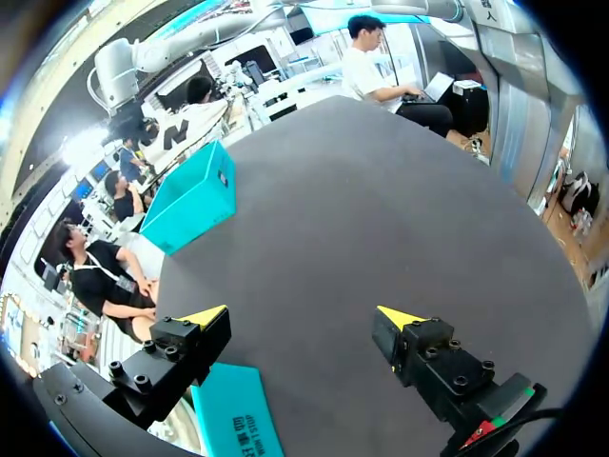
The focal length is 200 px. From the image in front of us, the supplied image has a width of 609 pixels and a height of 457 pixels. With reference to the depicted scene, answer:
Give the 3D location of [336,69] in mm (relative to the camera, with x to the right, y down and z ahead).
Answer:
(377, -1812, 1677)

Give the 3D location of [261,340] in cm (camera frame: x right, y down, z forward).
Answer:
(-7.1, 18.4, 30.6)

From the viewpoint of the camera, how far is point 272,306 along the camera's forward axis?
1.116ft

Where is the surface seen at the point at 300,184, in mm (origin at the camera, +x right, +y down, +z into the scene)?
(-6, -128, 521)

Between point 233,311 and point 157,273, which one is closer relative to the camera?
point 233,311

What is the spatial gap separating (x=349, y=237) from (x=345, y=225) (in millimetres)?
32

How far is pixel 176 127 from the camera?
1.312 ft

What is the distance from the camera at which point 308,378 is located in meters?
0.241

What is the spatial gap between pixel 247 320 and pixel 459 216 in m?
0.443

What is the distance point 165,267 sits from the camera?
0.549 metres

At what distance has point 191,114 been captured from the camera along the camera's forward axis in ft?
1.316

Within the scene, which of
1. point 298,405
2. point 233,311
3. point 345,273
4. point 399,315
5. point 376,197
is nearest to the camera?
point 399,315

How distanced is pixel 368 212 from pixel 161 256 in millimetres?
2799

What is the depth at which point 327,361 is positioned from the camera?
0.819ft

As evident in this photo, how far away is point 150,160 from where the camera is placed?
42.2 cm

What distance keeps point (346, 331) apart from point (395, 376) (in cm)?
10.3

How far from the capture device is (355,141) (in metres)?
0.559

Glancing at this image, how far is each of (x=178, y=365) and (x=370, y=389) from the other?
26.3cm

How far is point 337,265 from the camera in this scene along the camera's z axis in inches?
13.48

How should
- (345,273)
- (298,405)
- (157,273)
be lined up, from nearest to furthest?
1. (298,405)
2. (345,273)
3. (157,273)

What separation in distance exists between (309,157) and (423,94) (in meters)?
1.243

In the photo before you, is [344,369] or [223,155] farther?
[223,155]

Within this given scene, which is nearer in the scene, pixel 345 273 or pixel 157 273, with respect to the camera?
pixel 345 273
